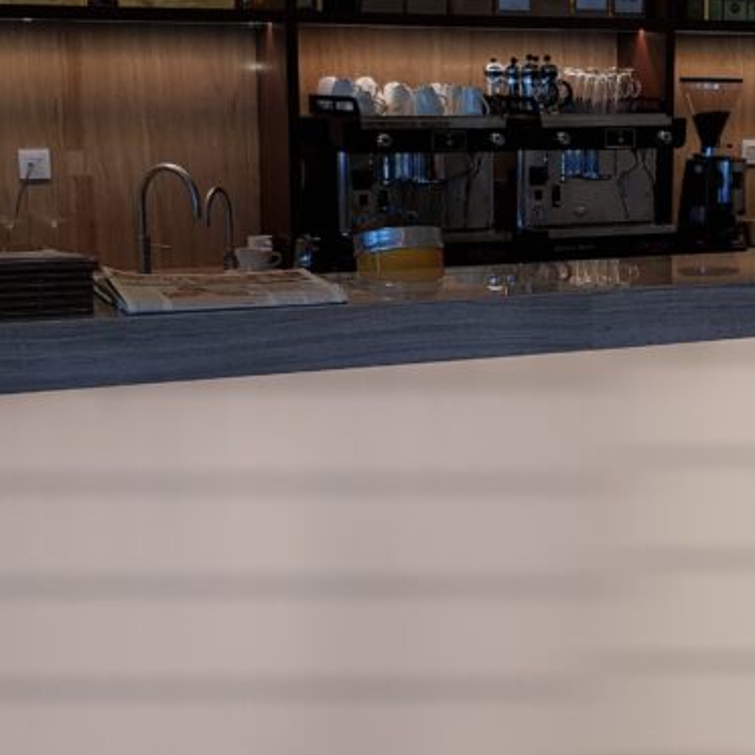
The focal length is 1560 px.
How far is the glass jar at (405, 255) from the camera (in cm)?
245.0
